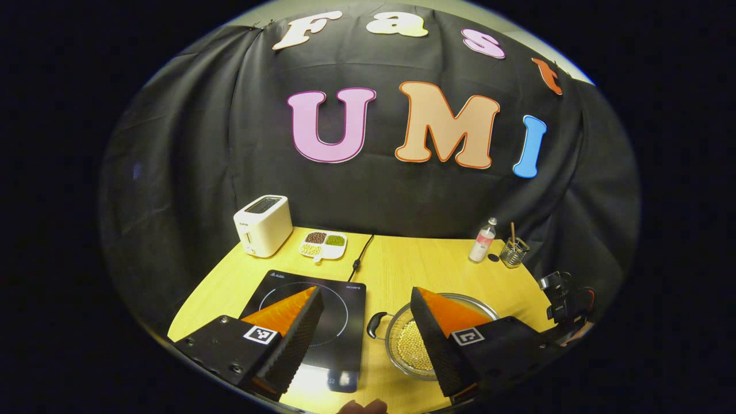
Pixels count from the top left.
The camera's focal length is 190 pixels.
Prompt: depth of pixel column 267, row 209
I need it in cm.
Response: 51.9 centimeters

Prompt: What's the z-distance of pixel column 373, row 207 from the camera? I need it in cm.
Response: 64.4 centimeters

Prompt: Please tell me the depth of pixel column 261, row 122 as seen from the camera. I need it in cm.
Response: 51.6 centimeters

Prompt: Give me the range from the camera to pixel column 282, row 114. I need it in cm.
Response: 50.6 centimeters

Prompt: Need depth of pixel column 472, row 122 from the camera. I need it in cm.
Response: 45.0 centimeters

Prompt: Checking: how far is pixel column 356, row 141 from my camera right now? I need it in cm.
Response: 53.3 centimeters

Prompt: Could you estimate how far pixel column 498, row 272 is from the camera? I need it in cm.
Response: 49.6 centimeters

